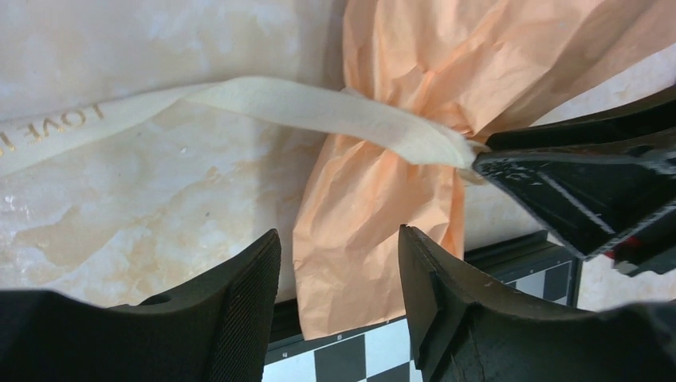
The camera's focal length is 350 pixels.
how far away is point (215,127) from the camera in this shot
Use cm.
19.8
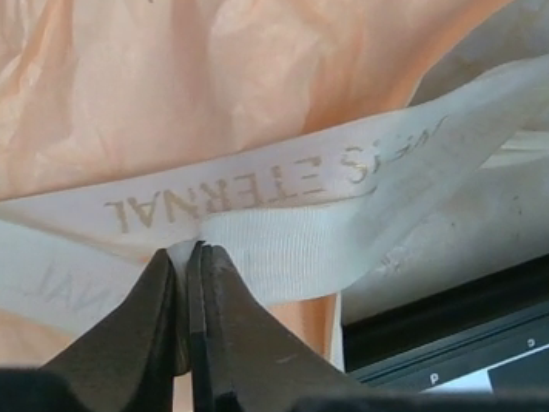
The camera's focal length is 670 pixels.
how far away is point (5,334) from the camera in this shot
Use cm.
19.4
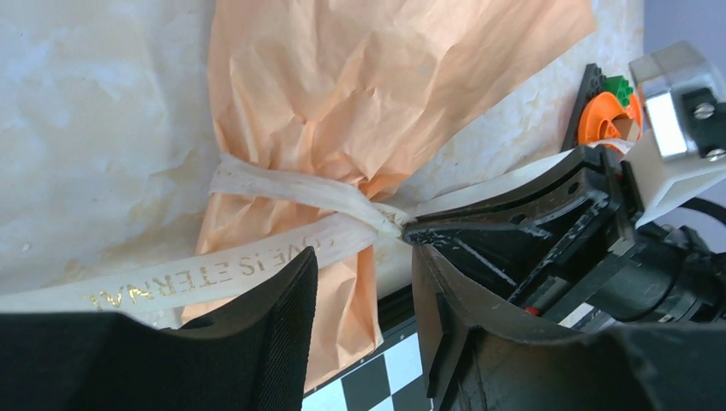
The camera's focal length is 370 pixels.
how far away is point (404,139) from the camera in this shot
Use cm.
19.7
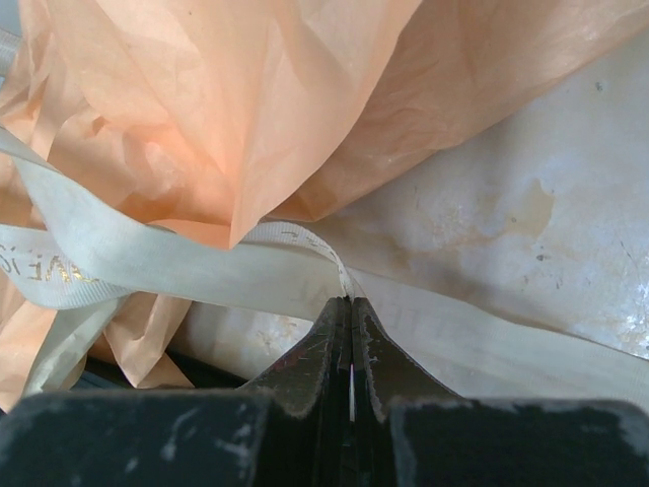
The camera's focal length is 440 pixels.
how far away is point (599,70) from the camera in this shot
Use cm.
13.9
